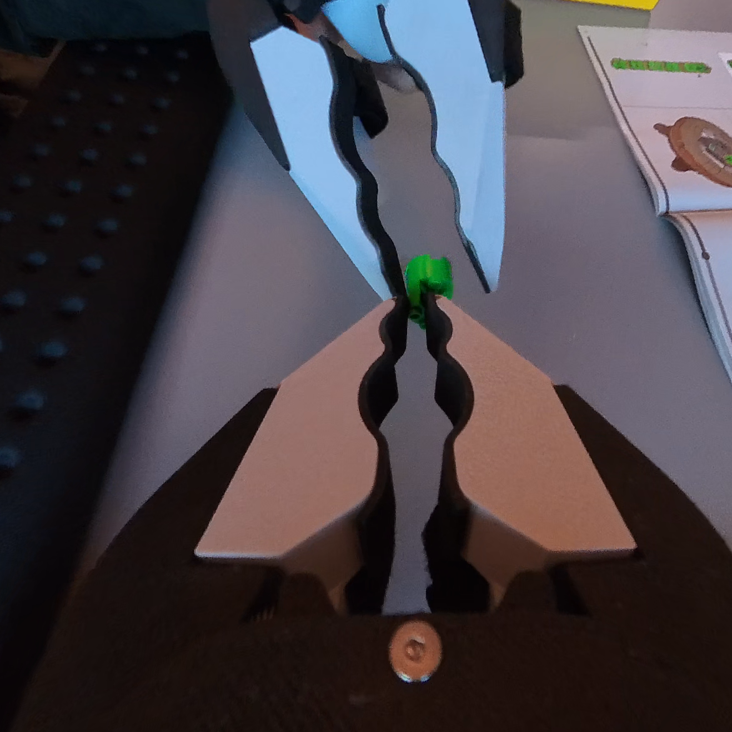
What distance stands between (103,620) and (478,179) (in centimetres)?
13.3

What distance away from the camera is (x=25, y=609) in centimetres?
17.1

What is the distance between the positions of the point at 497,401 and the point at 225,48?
14.8 cm

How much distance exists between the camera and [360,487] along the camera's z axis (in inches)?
2.98

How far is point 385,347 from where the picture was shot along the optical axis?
0.353 ft

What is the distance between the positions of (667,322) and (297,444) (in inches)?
9.02

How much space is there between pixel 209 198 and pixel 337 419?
0.212 metres

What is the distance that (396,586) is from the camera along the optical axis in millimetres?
182

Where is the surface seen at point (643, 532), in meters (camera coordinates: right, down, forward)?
(0.042, 0.025, 0.063)

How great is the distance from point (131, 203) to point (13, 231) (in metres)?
0.049

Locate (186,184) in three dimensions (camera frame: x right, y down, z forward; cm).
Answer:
(-9.1, -9.6, 24.3)

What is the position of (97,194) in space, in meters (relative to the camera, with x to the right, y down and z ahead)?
(-0.126, -0.083, 0.230)

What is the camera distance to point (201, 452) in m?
0.086

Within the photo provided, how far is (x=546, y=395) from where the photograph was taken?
8.9cm

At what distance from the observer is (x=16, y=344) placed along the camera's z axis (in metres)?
0.200

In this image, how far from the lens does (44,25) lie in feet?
0.896

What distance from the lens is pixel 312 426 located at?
0.089 m
